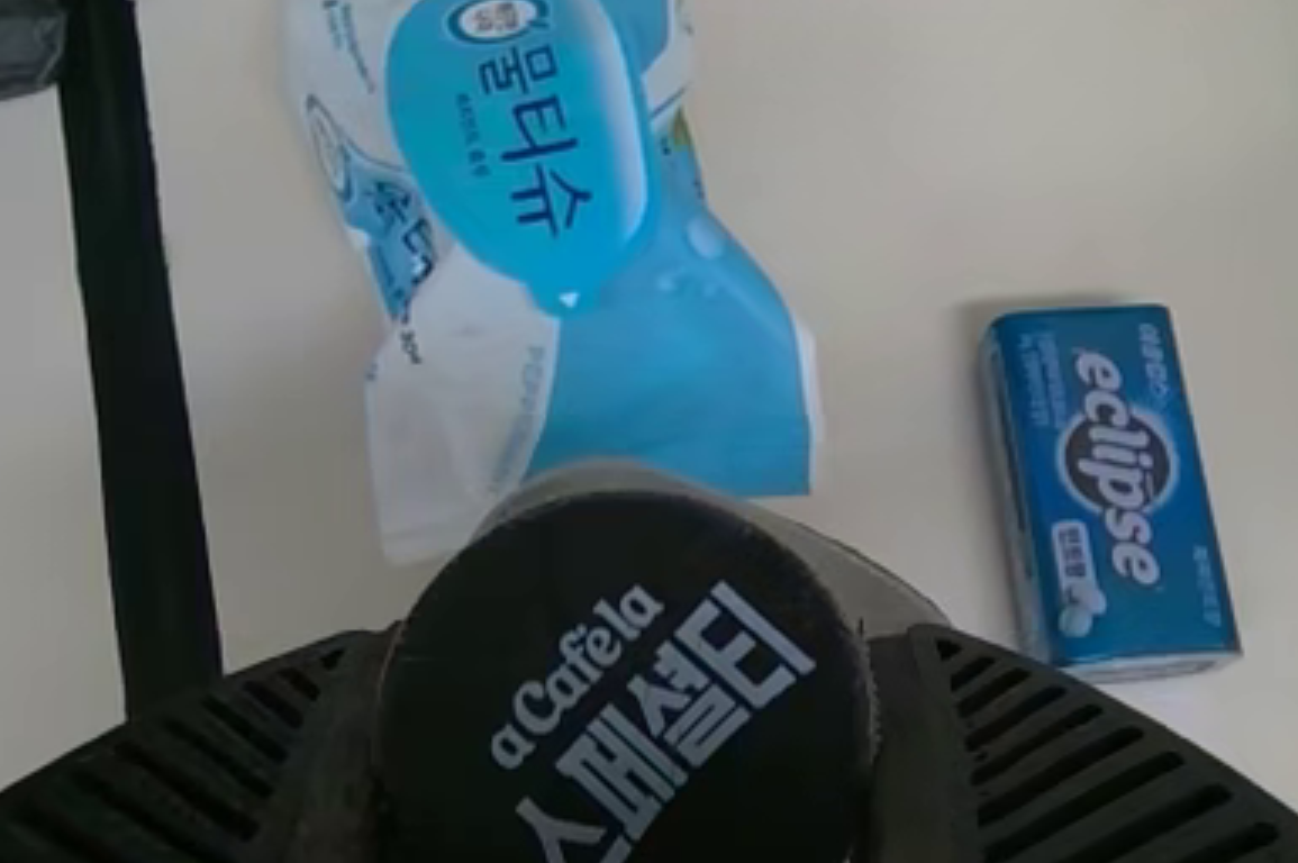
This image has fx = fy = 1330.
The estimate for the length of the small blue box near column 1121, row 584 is 7.9 centimeters.
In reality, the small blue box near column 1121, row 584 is 4.0 centimeters wide.
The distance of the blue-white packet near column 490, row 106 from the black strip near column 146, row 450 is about 11.1 centimeters.
